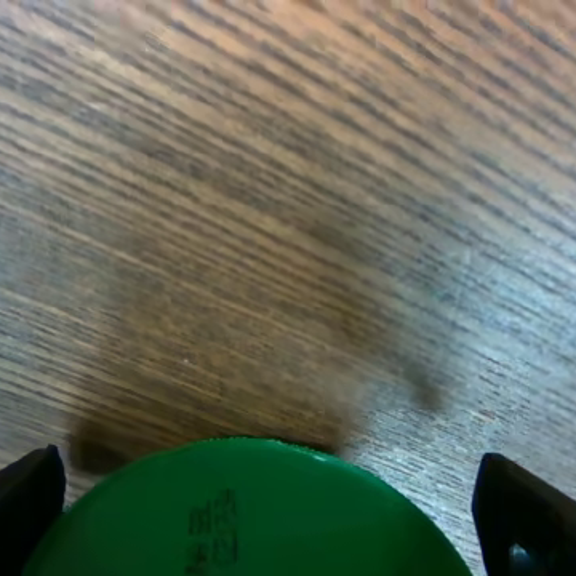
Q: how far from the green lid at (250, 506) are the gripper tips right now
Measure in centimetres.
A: approx 1.0 centimetres
